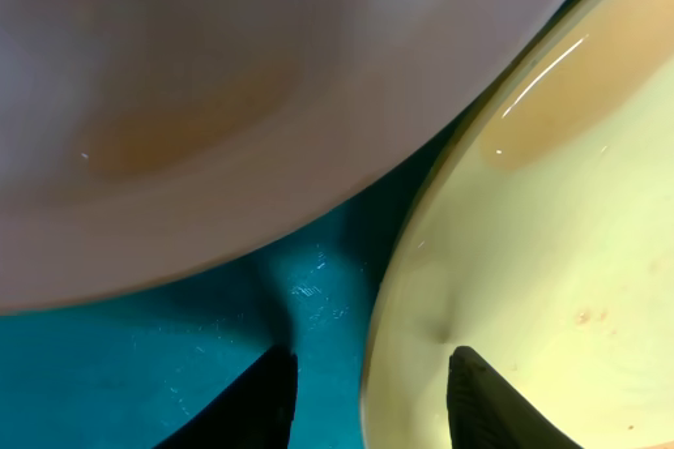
1. Before grasping the bare tray @ <84, 370>, does the gripper need to go left?
yes
2. My hand camera: how far up or down to the white plate @ <214, 110> from my aim? Use cm. Round it. Answer in a sentence.
The vertical component of the white plate @ <214, 110>'s offset from the gripper axis, in the wrist image, is 6 cm up.
3. Relative to the gripper, how far over to the left or right is the pale yellow plate @ <606, 240>? Use cm. Round it. Answer in a sentence.
Lining my fingers up with the pale yellow plate @ <606, 240> takes a sideways move of 5 cm right.
